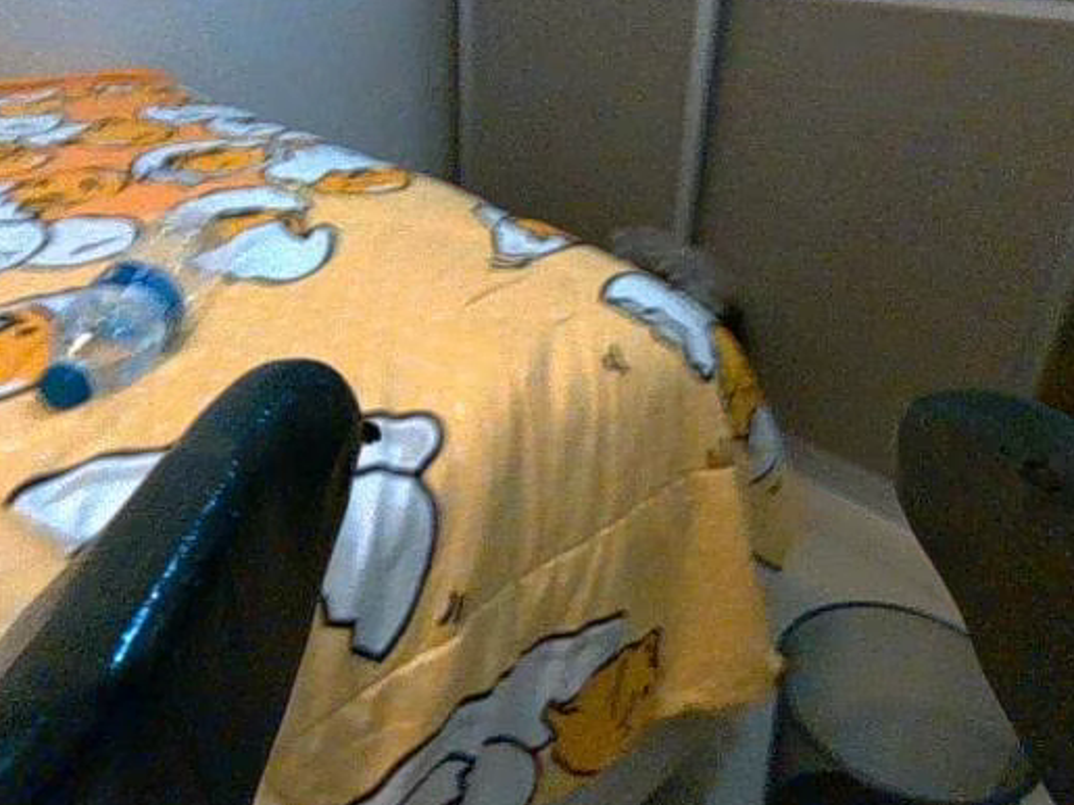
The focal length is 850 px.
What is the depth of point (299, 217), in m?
0.795
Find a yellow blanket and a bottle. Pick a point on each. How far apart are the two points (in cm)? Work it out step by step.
Yellow blanket: pixel (539, 587), depth ≈ 59.0 cm
Bottle: pixel (113, 332), depth ≈ 53.8 cm
Difference across the image ≈ 32.1 cm
Depth difference = 59.0 - 53.8 = 5.2 cm
Total distance = sqrt(difference across the image^2 + depth difference^2) = sqrt(32.1^2 + 5.2^2) = 32.5 cm
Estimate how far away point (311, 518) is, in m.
0.087
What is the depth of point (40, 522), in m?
0.428
